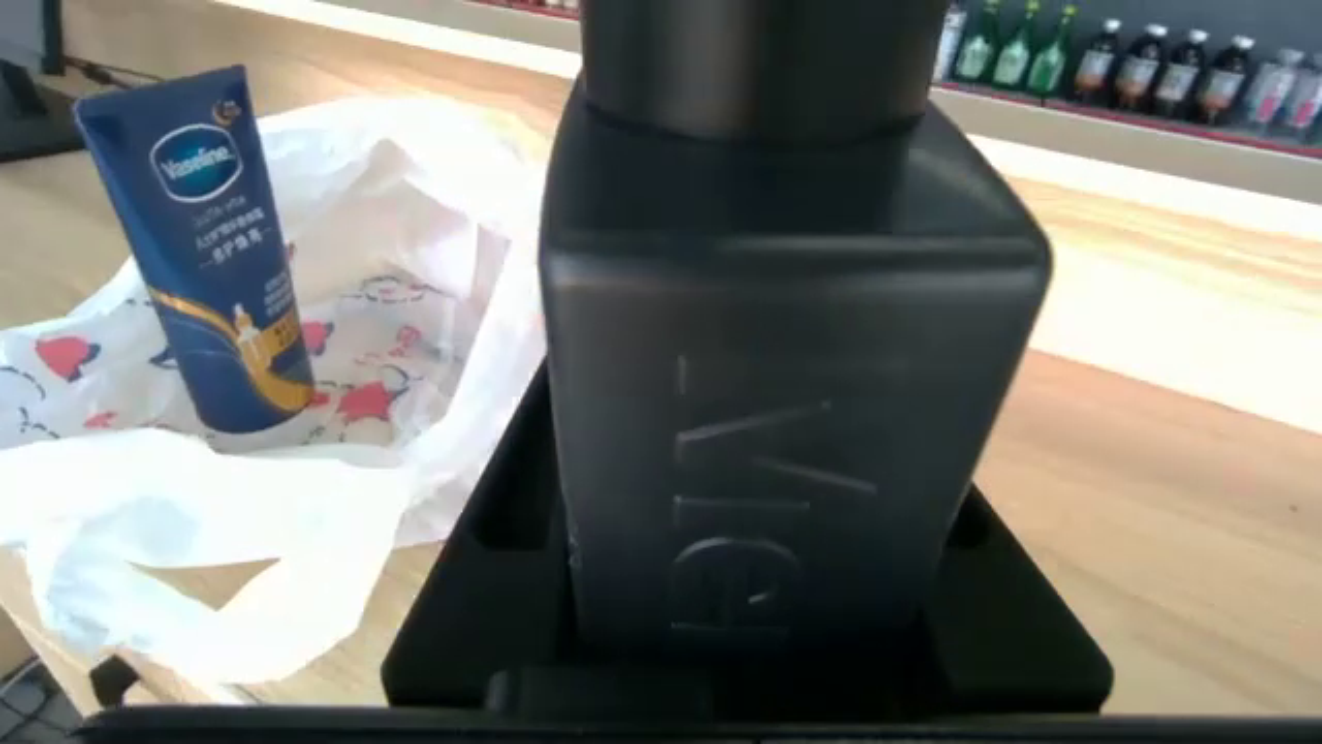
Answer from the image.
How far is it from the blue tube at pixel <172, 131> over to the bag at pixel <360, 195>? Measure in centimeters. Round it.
18 cm
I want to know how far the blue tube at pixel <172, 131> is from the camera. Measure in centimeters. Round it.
28 cm
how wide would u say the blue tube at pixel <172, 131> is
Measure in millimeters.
63 mm
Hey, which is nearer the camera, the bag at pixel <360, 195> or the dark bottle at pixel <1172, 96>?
the bag
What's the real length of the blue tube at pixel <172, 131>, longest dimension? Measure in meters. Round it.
0.16 m
